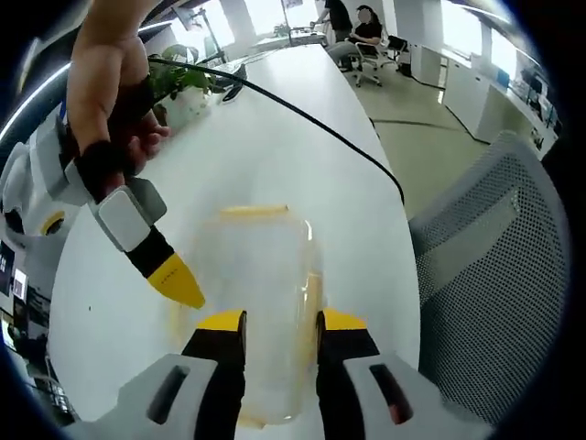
The camera sees the point at <307, 376> at a depth of 147 mm.
Between the point at <252, 303> and the point at <145, 147>, the greater distance from the camera belongs to the point at <252, 303>.
The distance from the camera to the point at <170, 161> exceeds that to the point at <219, 348> by 355 mm.
Measured in 3D, the distance from the point at <252, 303> to the point at <219, 348> is 140 mm.
In this image, the depth of the point at <382, 225> is roughly 218 mm.
The point at <330, 274> has a depth from the camera of 201 mm.
The actual distance between the point at <330, 274> and the point at <145, 147> is close to 220 mm.
